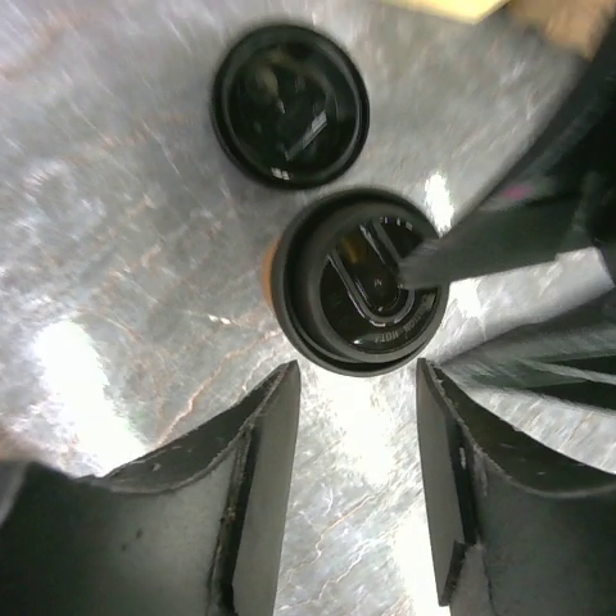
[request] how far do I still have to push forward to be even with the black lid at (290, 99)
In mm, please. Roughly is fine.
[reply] The approach-axis offset between the TCP and the black lid at (290, 99) is 196 mm.
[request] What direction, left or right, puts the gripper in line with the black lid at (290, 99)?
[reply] The black lid at (290, 99) is positioned to the gripper's left.
